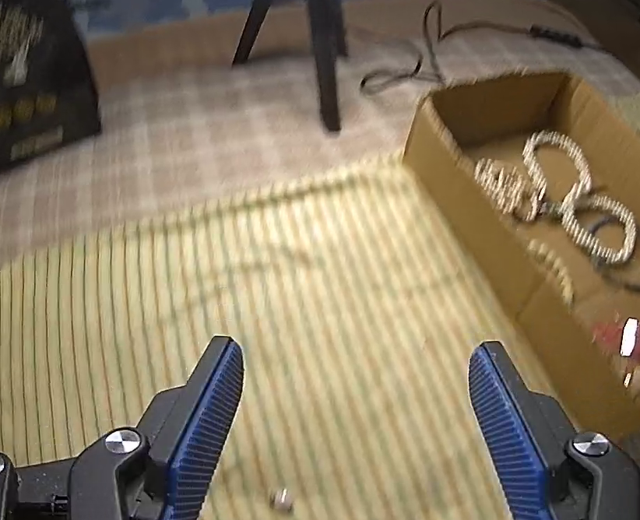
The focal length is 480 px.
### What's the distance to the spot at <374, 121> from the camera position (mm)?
386

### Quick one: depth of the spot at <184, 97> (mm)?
388

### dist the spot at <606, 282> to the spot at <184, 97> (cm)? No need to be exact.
37

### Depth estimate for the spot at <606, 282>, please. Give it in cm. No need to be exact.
30

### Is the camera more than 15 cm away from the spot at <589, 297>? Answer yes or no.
yes

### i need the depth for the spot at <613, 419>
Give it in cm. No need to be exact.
21

